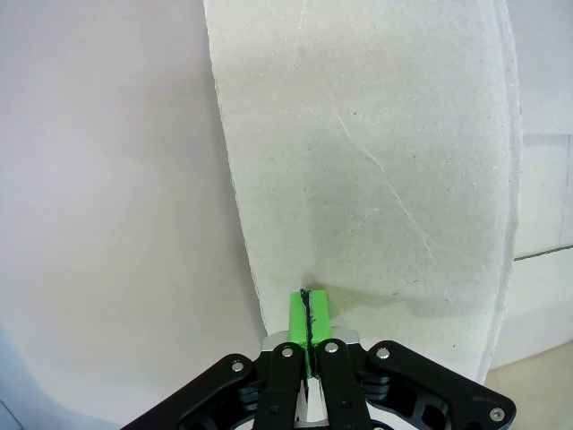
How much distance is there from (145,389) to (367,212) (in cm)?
28.8

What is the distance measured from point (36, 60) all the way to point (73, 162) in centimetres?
9.4

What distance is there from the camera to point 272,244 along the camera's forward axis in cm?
15.4

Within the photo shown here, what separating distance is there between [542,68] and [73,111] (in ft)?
1.10

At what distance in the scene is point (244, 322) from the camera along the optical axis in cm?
23.7

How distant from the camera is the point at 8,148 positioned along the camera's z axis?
0.20 meters

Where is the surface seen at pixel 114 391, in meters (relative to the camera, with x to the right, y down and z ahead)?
(-0.188, 0.191, 0.288)

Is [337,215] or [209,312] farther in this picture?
[209,312]

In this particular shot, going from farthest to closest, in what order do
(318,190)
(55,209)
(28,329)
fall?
(28,329), (55,209), (318,190)

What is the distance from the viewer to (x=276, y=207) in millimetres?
147

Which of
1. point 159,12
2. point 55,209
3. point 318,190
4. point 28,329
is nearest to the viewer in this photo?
point 318,190

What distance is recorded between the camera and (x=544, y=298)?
0.704ft

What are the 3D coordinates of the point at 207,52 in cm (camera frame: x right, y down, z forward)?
(-4.6, -10.0, 17.5)

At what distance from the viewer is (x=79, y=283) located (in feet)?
0.79

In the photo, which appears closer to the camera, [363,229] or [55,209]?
[363,229]

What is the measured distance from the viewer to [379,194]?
13.8 centimetres

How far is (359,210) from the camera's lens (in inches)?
5.57

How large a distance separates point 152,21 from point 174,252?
0.16m

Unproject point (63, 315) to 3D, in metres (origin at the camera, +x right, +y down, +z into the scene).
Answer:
(-0.217, 0.096, 0.257)

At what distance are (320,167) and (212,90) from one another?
9.2 centimetres

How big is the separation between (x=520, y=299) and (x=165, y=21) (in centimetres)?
33.9

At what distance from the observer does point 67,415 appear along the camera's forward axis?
331 millimetres

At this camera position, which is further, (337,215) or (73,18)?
(73,18)
